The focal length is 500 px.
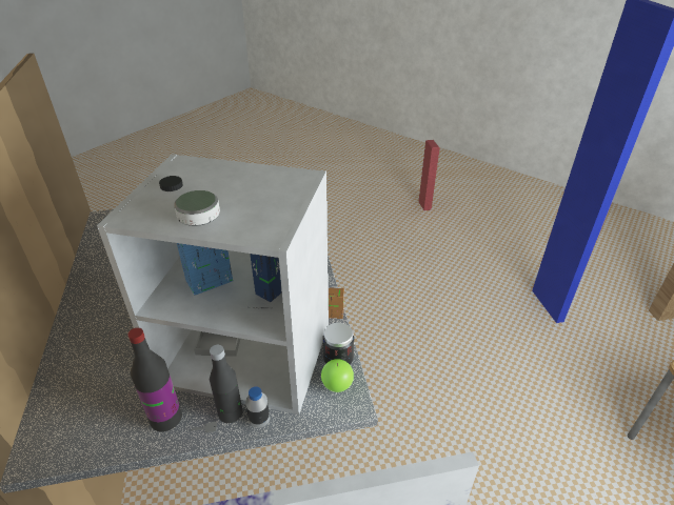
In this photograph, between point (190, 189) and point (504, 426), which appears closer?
point (190, 189)

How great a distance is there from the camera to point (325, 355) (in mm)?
1327

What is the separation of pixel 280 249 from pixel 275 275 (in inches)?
8.94

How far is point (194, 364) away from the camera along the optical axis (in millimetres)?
1334

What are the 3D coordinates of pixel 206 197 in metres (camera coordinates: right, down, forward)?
(-0.259, -0.110, 1.002)

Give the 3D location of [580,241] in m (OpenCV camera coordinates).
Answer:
(1.124, -0.051, 2.319)

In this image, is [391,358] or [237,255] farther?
[391,358]

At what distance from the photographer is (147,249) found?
1.15 m

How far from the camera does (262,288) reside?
1.16 meters

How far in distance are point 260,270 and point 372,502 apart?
23.15 inches

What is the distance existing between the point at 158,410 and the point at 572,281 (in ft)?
6.59

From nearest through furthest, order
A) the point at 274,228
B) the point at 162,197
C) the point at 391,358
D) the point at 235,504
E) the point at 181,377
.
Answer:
the point at 235,504 < the point at 274,228 < the point at 162,197 < the point at 181,377 < the point at 391,358

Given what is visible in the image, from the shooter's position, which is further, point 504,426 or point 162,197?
point 504,426

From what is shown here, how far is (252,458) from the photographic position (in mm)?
2017

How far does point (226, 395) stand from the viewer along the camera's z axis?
1.15 meters

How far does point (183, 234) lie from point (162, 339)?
1.405 feet

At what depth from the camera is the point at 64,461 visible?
1136mm

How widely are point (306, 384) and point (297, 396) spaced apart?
0.307 ft

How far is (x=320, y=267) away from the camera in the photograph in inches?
49.02

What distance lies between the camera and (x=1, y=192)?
1.26 m

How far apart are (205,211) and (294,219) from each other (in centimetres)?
17.1

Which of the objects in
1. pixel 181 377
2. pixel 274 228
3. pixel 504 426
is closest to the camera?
pixel 274 228

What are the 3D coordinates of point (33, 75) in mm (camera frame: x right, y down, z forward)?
(-938, -548, 1553)
